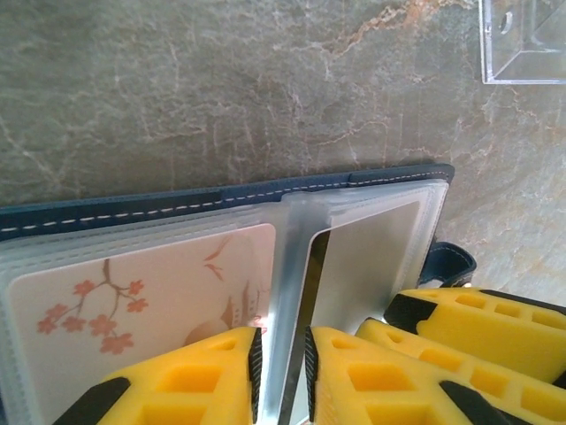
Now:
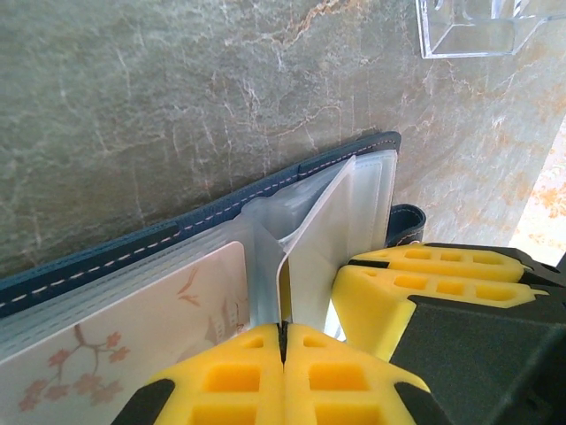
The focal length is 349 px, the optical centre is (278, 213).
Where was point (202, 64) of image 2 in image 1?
[249, 65]
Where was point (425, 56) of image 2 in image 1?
[487, 81]
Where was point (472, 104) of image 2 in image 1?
[539, 138]
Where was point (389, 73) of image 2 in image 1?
[444, 94]
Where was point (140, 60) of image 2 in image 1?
[190, 56]
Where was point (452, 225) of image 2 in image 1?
[506, 267]
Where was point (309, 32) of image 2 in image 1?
[361, 45]
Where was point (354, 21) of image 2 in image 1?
[409, 39]
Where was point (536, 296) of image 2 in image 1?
out of view
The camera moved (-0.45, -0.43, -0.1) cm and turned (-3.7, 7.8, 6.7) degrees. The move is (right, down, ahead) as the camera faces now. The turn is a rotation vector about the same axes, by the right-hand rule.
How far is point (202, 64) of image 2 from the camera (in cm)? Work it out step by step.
In image 1: (249, 65)
Lens distortion: small
Without the rotation = (249, 65) rotated by (3.7, -7.8, -6.7) degrees = (179, 41)
Shift in x = 179 − 202 = -23 px
Pixels from centre = 179 − 278 = -99 px
Depth = (focal length × move right − pixels from centre × move ahead) ÷ shift = (349 × (-0.45) − (-99) × (-0.1)) ÷ (-23) = (-157.05 − 9.9) ÷ (-23) = -166.95 ÷ (-23) = 7.3 cm
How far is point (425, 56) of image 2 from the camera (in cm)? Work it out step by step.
In image 1: (487, 81)
Lens distortion: small
Without the rotation = (487, 81) rotated by (3.7, -7.8, -6.7) degrees = (415, 44)
Shift in y = 44 − 56 = -12 px
Pixels from centre = 44 − 213 = -169 px
Depth = (focal length × move down − pixels from centre × move ahead) ÷ shift = (349 × (-0.43) − (-169) × (-0.1)) ÷ (-12) = (-150.07 − 16.9) ÷ (-12) = -166.97 ÷ (-12) = 13.9 cm
